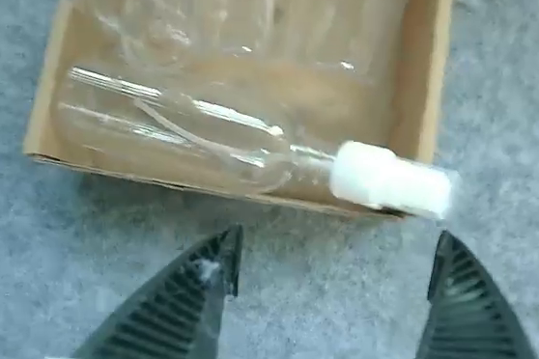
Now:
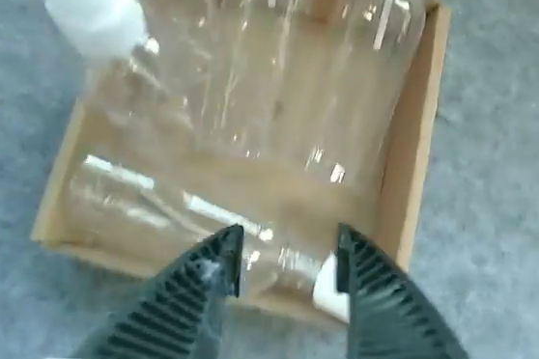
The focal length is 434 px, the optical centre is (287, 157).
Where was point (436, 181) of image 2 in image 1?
[458, 71]
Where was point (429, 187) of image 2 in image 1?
[451, 78]
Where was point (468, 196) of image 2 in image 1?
[494, 84]
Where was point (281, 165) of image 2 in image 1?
[287, 66]
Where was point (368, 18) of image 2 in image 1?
out of view
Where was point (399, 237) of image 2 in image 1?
[418, 113]
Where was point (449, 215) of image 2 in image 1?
[475, 106]
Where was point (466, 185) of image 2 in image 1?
[492, 73]
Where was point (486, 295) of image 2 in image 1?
[521, 187]
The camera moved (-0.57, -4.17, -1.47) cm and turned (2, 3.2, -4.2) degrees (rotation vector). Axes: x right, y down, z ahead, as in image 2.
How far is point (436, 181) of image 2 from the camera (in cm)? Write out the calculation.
Match in image 1: (458, 71)
Lens distortion: small
Without the rotation = (458, 71) rotated by (-2, -3.2, 4.2) degrees = (435, 100)
Shift in y = 100 - 181 = -81 px
Pixels from centre = 100 - 157 = -57 px
Depth = (focal length * move down - pixels from centre * move ahead) / shift = (434 * (-4.17) - (-57) * (-1.47)) / (-81) = (-1809.78 - 83.79) / (-81) = -1893.57 / (-81) = 23.4 cm
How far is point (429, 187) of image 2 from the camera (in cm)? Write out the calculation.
Match in image 1: (451, 78)
Lens distortion: small
Without the rotation = (451, 78) rotated by (-2, -3.2, 4.2) degrees = (428, 106)
Shift in y = 106 - 187 = -81 px
Pixels from centre = 106 - 157 = -51 px
Depth = (focal length * move down - pixels from centre * move ahead) / shift = (434 * (-4.17) - (-51) * (-1.47)) / (-81) = (-1809.78 - 74.97) / (-81) = -1884.75 / (-81) = 23.3 cm
